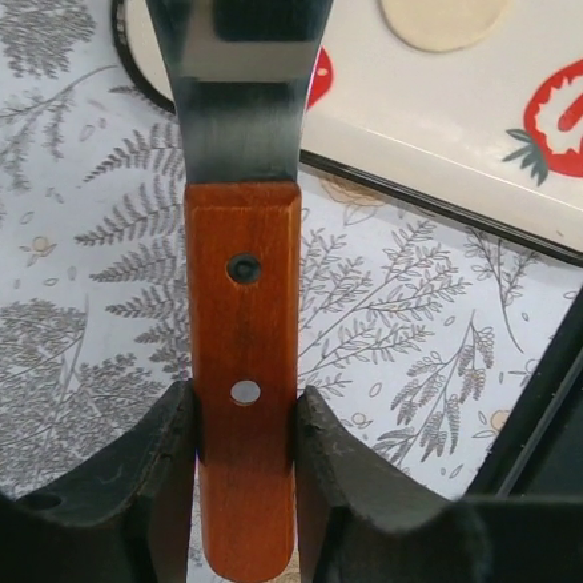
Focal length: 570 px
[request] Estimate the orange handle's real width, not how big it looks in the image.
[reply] 2.3 cm
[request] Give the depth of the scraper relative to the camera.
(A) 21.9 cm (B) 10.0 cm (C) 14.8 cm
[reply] B
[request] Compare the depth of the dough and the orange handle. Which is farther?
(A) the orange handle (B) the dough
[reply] B
